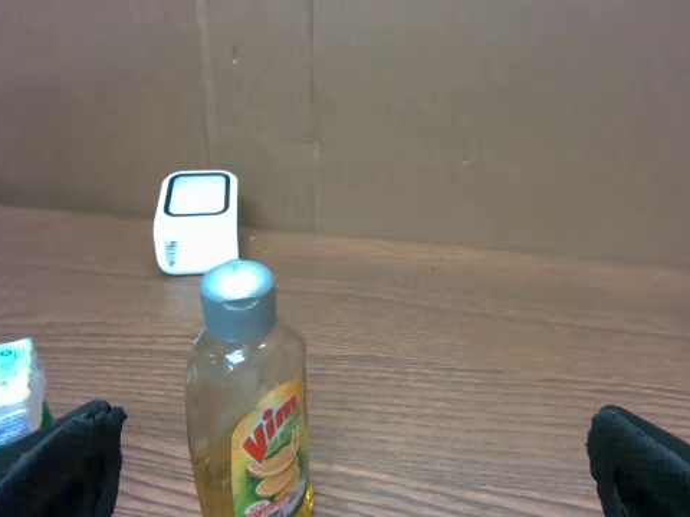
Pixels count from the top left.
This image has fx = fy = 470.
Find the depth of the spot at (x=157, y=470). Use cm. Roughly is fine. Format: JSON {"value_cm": 30}
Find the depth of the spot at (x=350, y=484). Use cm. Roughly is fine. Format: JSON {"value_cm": 29}
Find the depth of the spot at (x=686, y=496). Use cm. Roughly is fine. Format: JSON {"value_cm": 7}
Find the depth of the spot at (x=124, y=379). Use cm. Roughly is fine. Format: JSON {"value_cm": 38}
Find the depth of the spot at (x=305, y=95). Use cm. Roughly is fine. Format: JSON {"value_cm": 58}
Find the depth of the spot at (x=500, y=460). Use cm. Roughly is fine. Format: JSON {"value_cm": 31}
